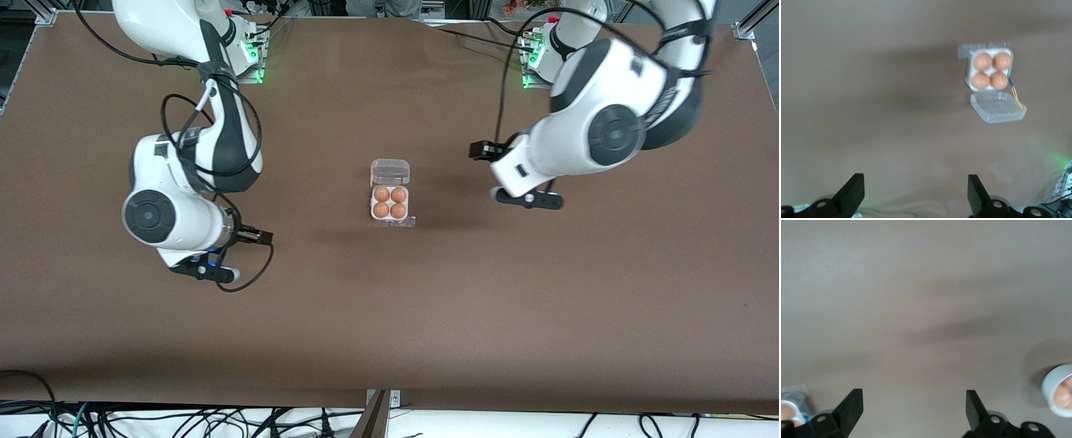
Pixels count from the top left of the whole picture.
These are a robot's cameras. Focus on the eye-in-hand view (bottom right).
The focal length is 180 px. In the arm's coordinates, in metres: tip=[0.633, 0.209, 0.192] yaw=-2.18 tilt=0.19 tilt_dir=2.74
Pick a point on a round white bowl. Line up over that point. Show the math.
Round white bowl: pixel (1059, 390)
Going straight down, the gripper lands at: (917, 331)
Gap right in the image ≈ 0.295 m
Gap up in the image ≈ -0.128 m
Image right, in the arm's axes = (cos(yaw), sin(yaw)) = (cos(-2.18), sin(-2.18)) = (-0.572, -0.820)
Image up, in the arm's axes = (-sin(yaw), cos(yaw)) = (0.820, -0.572)
Move = gap right × image right + gap up × image up = 0.295 × (-0.572, -0.820) + (-0.128) × (0.820, -0.572) = (-0.274, -0.169) m
Goal = tip + move = (0.633, 0.209) + (-0.274, -0.169) = (0.359, 0.040) m
Distance to move = √((-0.274)² + (-0.169)²) = 0.322 m
Lined up to begin with (within 0.02 m)? 0.322 ≥ 0.02, so no
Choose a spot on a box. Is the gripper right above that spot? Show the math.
Box: pixel (792, 401)
Going straight down, the gripper lands at: (917, 331)
Gap right in the image ≈ -0.259 m
Gap up in the image ≈ -0.138 m
Image right, in the arm's axes = (cos(yaw), sin(yaw)) = (cos(-2.18), sin(-2.18)) = (-0.572, -0.820)
Image up, in the arm's axes = (-sin(yaw), cos(yaw)) = (0.820, -0.572)
Move = gap right × image right + gap up × image up = -0.259 × (-0.572, -0.820) + (-0.138) × (0.820, -0.572) = (0.035, 0.291) m
Goal = tip + move = (0.633, 0.209) + (0.035, 0.291) = (0.668, 0.500) m
Distance to move = √(0.035² + 0.291²) = 0.293 m
Lined up (within 0.02 m)? 0.293 ≥ 0.02, so no
